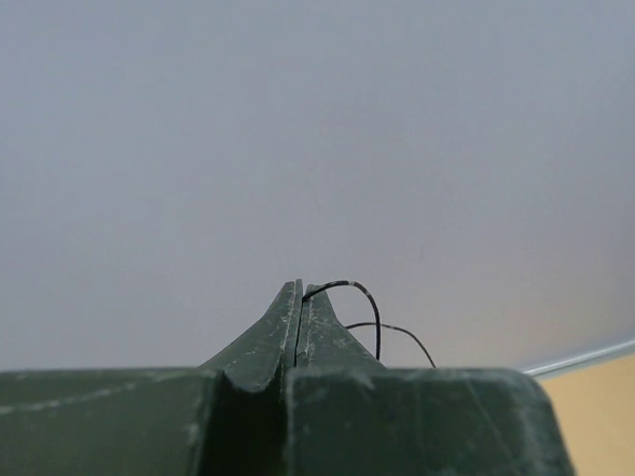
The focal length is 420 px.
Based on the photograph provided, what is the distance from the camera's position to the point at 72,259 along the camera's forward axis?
0.537 metres

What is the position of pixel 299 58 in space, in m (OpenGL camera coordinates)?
(-0.021, 0.208, -0.491)

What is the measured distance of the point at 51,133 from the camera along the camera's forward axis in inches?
18.46

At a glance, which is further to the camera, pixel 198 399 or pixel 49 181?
pixel 49 181

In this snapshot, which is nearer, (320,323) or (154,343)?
(320,323)

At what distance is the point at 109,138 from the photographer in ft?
1.592

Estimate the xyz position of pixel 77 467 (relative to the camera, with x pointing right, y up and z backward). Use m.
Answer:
(-0.017, -0.017, -0.030)

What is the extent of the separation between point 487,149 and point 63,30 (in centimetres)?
53.4

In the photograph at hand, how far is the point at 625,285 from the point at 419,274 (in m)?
0.439

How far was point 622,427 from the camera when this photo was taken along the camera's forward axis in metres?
0.700

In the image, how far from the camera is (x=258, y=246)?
1.925ft

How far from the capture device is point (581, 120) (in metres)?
0.607

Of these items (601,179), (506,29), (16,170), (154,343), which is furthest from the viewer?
(601,179)

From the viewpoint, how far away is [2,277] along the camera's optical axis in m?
0.528

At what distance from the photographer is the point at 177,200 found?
0.534 metres

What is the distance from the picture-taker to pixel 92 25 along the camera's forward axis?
434 mm

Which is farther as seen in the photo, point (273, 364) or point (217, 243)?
point (217, 243)

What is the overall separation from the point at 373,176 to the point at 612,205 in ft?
1.412

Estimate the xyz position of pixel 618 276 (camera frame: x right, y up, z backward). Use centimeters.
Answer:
(56.0, -7.1, -77.0)

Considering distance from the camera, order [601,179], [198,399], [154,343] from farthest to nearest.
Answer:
[601,179], [154,343], [198,399]

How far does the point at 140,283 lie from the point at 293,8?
0.397 m

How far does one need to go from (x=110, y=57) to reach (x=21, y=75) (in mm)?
91

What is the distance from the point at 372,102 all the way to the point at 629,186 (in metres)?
0.475
